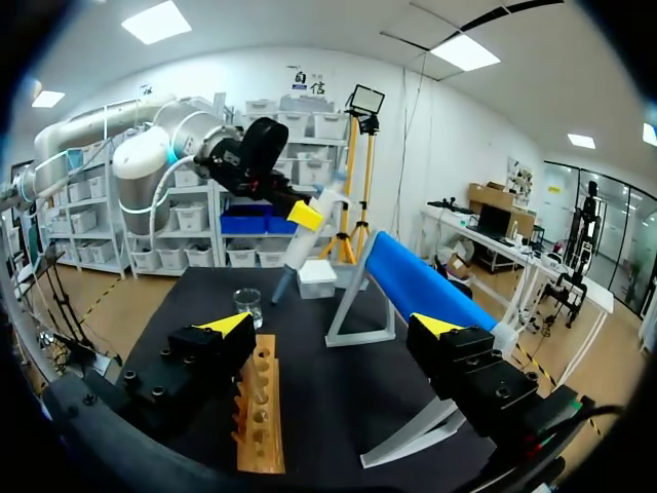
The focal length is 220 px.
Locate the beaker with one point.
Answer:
[247,304]

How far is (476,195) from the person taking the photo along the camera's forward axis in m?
2.593

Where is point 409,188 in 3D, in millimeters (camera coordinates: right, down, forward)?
(977, -657, 2611)

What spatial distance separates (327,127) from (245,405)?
1.900 metres

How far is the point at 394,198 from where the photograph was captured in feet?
8.565

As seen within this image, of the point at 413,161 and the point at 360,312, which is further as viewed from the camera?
the point at 413,161

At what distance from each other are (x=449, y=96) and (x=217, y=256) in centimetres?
358.7

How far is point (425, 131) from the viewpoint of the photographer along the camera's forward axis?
241.0 centimetres

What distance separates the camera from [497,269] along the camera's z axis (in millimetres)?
2549

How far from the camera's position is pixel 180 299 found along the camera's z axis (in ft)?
1.693

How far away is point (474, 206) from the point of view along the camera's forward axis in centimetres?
280.2

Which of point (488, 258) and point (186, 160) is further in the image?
point (488, 258)

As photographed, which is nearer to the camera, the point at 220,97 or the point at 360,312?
the point at 360,312

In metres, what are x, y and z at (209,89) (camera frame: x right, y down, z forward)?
(-1.377, -1.678, 1.702)

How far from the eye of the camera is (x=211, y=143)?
0.842ft

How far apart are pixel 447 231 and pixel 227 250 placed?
9.453 ft

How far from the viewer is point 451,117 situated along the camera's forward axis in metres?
2.405

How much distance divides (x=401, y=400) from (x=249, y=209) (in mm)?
2164
